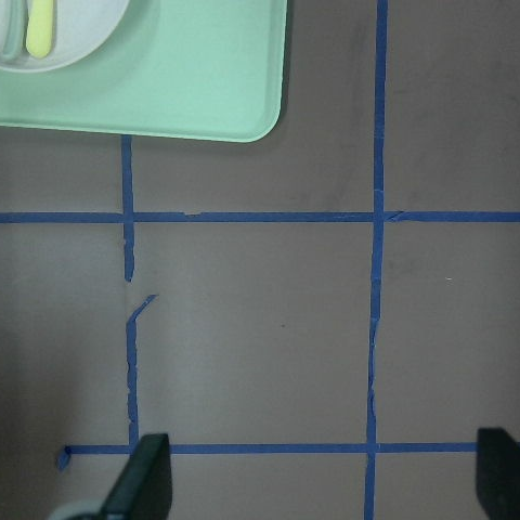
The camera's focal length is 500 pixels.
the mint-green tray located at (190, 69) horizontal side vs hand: left
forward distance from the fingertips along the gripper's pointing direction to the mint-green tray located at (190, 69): 32 cm
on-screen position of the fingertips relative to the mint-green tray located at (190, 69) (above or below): below
